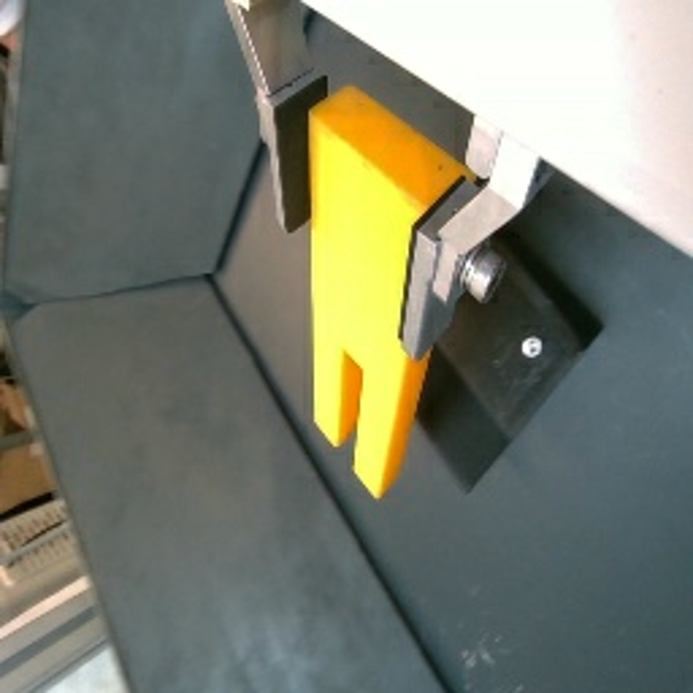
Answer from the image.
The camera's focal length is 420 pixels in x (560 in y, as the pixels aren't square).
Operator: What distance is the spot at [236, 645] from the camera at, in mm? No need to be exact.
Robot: About 347 millimetres.
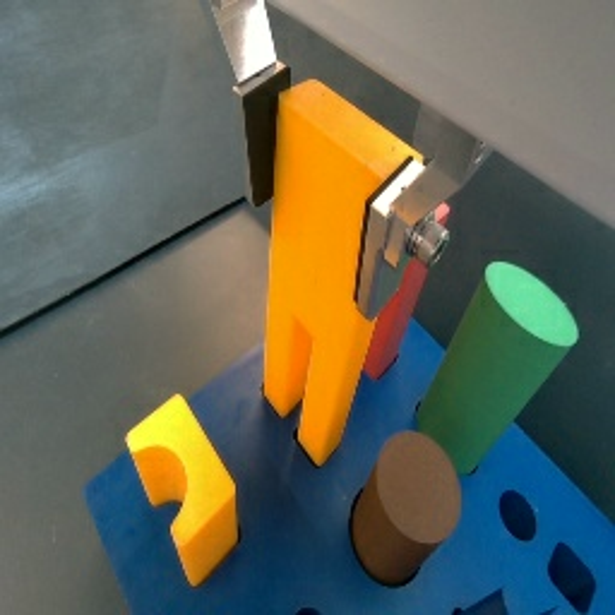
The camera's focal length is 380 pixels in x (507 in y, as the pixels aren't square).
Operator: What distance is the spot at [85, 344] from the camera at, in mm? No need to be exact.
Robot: About 306 millimetres.
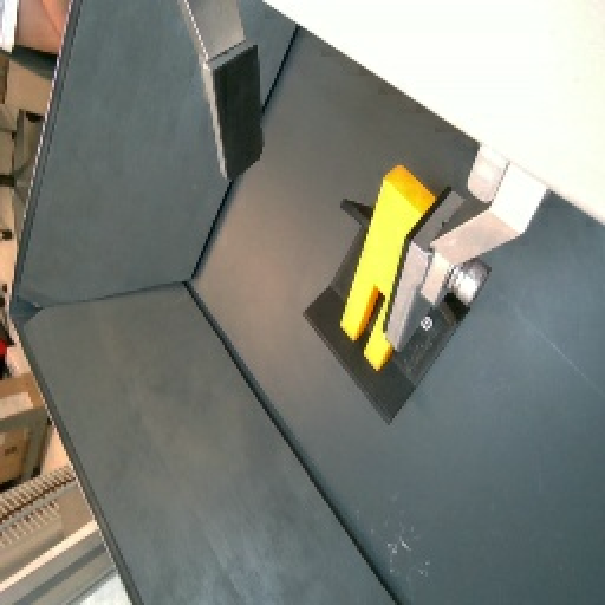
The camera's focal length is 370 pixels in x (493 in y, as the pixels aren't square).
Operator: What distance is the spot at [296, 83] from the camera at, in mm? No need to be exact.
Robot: About 418 millimetres.
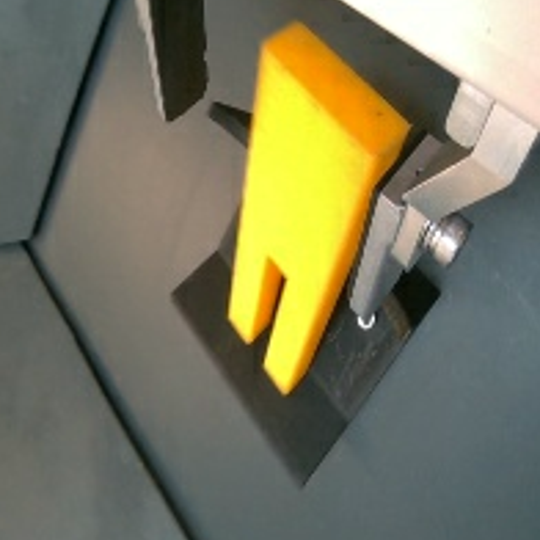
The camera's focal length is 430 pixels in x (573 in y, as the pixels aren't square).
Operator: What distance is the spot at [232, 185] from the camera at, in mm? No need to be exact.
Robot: About 291 millimetres.
